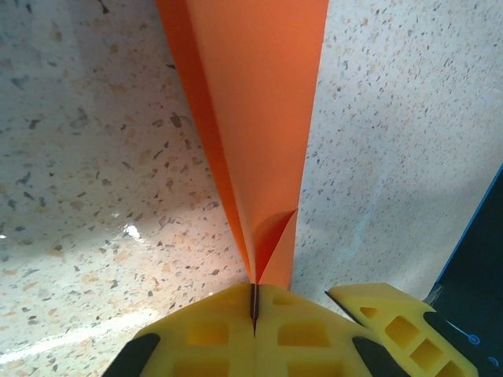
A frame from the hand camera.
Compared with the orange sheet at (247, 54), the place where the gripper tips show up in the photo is lower.
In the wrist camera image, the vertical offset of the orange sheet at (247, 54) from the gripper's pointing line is 2.6 in up.
